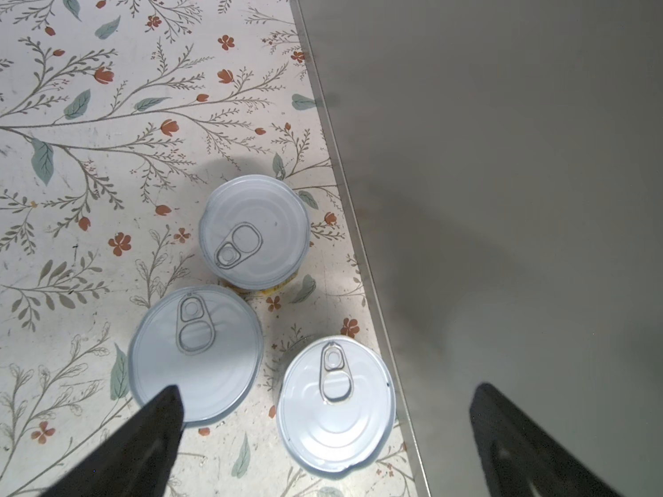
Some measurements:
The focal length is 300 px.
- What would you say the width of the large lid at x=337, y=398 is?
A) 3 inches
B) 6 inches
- A)
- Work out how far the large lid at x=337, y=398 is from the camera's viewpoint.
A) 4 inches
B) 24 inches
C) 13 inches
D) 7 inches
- D)
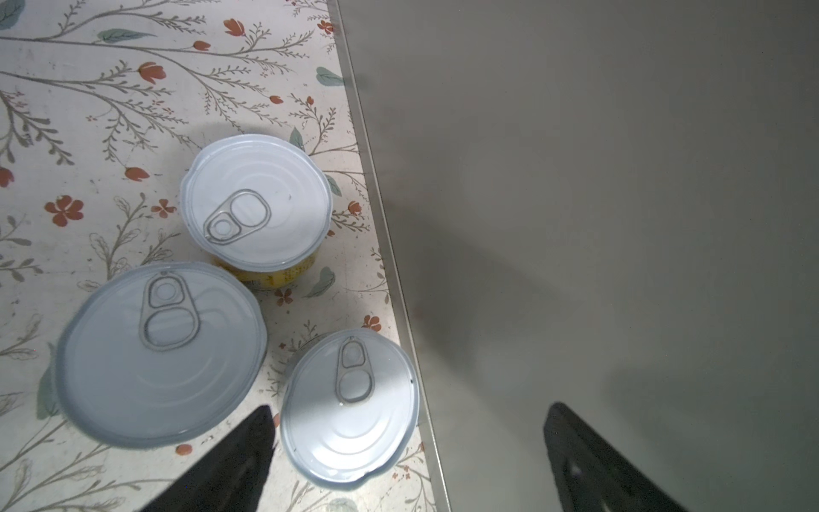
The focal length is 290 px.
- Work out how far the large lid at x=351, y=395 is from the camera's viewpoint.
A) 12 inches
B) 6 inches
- B)
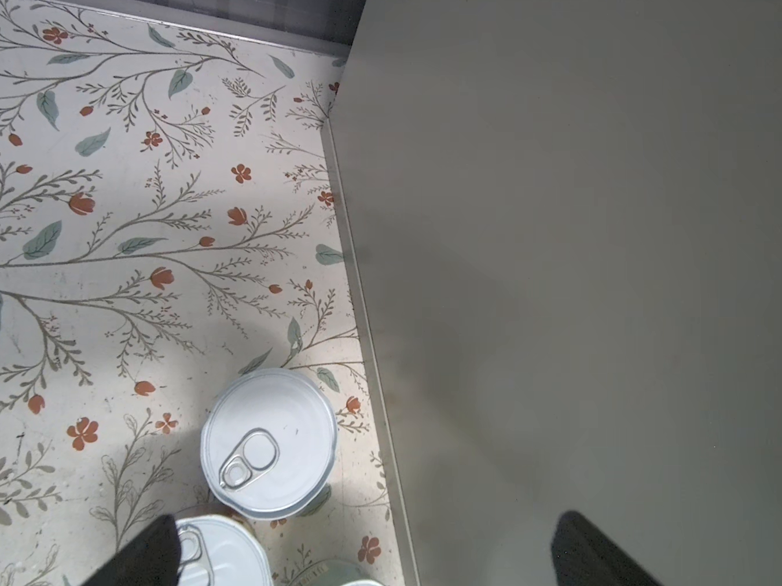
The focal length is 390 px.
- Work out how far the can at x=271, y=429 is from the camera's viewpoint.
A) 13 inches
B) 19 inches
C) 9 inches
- C)
